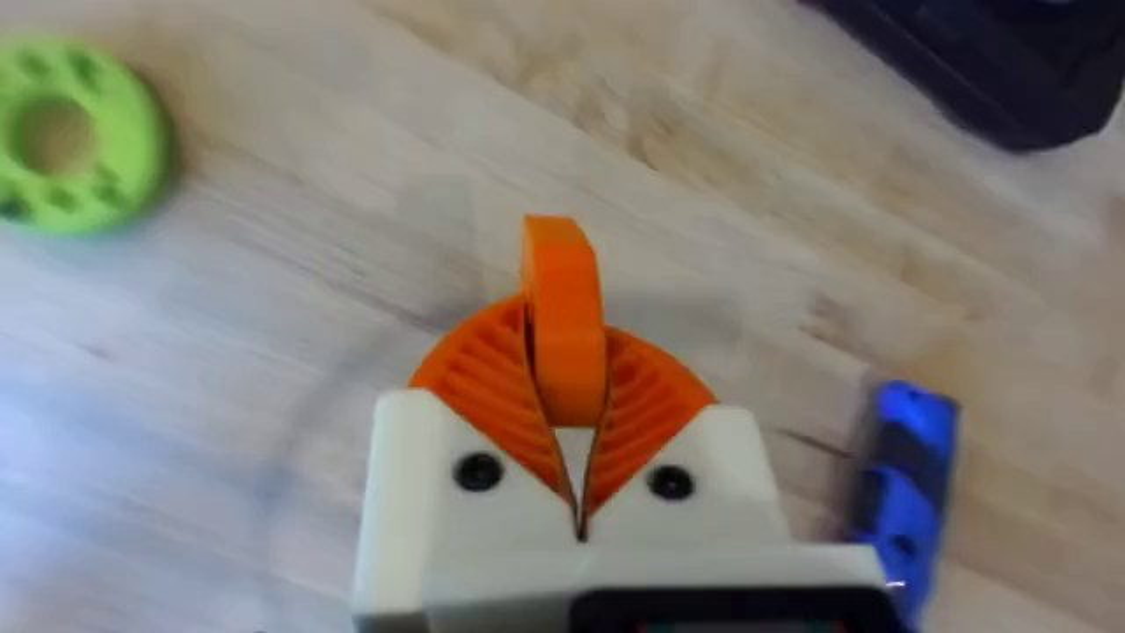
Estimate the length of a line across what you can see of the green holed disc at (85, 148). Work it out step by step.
Real span: about 8.5 cm
Endpoints: (85, 46), (85, 232)
Span in pixels = 232 - 46 = 186 px
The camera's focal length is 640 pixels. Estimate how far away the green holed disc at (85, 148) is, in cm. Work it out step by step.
Depth = focal length * real span / span in pixels = 640 * 8.5 / 186 = 29.2 cm
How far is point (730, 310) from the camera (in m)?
0.379
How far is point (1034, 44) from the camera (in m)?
0.350
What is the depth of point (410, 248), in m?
0.344
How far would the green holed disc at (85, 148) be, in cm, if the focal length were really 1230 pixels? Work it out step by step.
Depth = focal length * real span / span in pixels = 1230 * 8.5 / 186 = 56.2 cm
